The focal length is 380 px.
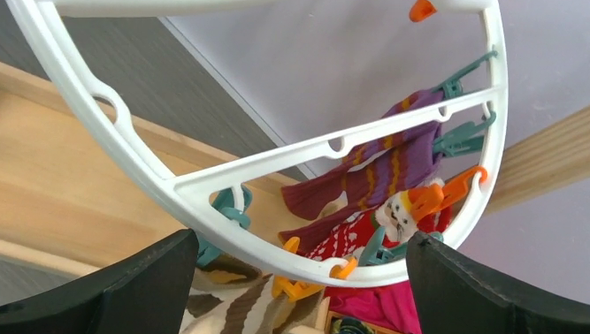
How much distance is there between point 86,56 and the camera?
2.100 feet

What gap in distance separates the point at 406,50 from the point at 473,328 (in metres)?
0.461

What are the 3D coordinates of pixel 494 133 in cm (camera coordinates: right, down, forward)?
(13.9, -2.3, 26.4)

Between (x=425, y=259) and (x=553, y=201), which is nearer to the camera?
(x=425, y=259)

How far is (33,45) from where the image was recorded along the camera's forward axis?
125 mm

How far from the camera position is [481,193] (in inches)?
10.37

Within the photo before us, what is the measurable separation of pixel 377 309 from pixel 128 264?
596 millimetres

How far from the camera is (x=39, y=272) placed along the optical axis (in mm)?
490

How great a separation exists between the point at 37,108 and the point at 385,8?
0.506 meters

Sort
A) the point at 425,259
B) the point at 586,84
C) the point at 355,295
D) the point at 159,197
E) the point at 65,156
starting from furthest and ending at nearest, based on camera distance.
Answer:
1. the point at 355,295
2. the point at 65,156
3. the point at 586,84
4. the point at 159,197
5. the point at 425,259

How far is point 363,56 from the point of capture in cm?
53.9

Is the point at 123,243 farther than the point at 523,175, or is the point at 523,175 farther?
the point at 123,243

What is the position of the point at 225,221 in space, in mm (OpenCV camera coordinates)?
(-28, 22, 157)

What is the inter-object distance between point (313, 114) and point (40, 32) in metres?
0.550

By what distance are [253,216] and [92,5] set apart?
0.519 metres

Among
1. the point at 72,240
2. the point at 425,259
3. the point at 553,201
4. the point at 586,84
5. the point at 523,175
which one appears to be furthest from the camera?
the point at 72,240

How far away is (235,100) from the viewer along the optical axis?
727 mm

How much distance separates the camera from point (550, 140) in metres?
0.282

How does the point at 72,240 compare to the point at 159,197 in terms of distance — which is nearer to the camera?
the point at 159,197

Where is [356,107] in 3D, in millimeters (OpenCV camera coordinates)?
(94, -91, 593)

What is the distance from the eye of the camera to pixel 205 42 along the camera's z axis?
726 millimetres

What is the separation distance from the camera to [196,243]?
5.83 inches

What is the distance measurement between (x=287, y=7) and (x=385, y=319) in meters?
0.520
